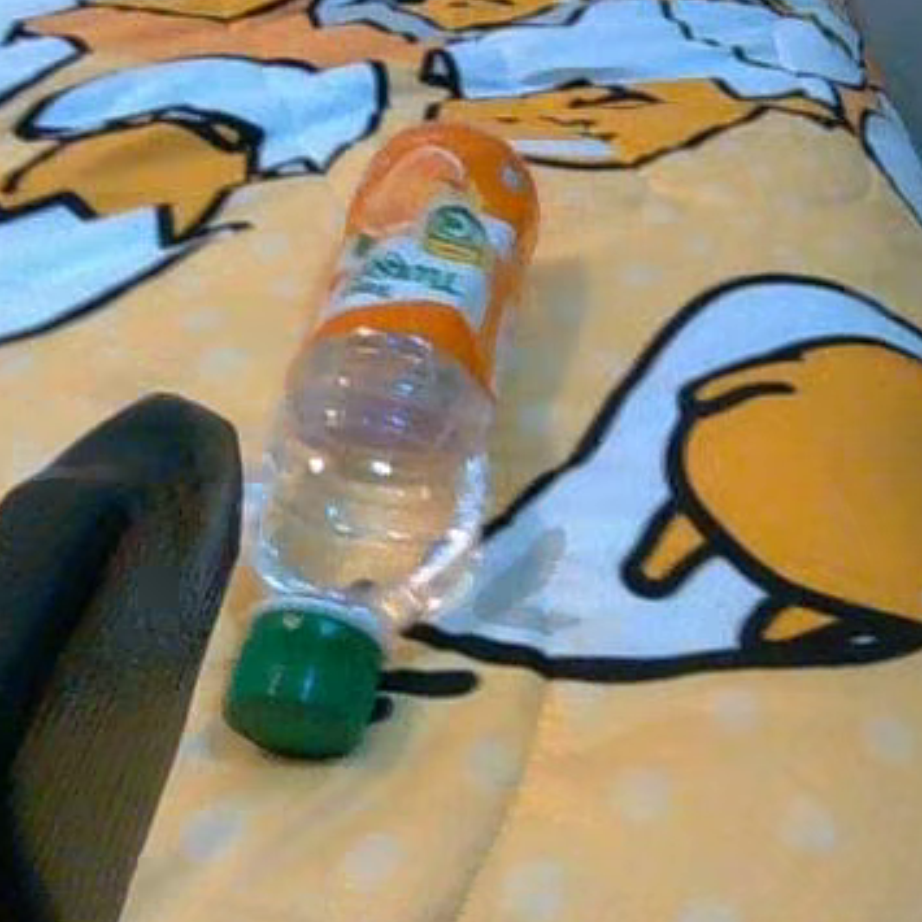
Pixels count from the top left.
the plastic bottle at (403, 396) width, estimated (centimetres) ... 5.3
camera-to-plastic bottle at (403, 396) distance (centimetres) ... 24.7
